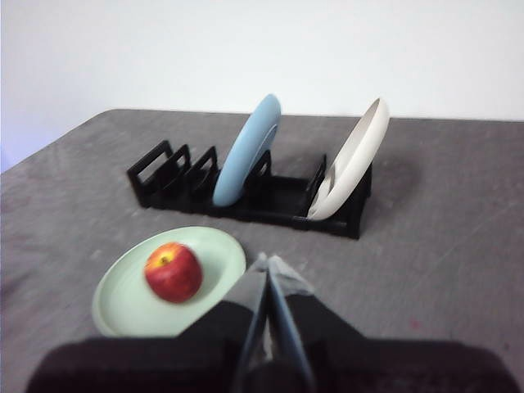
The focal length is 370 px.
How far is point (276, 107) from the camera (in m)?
0.541
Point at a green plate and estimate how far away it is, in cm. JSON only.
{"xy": [128, 310], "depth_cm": 49.4}
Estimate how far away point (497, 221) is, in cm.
53.1
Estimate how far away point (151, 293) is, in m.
0.511
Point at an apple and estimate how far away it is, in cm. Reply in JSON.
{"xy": [172, 270], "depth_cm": 45.0}
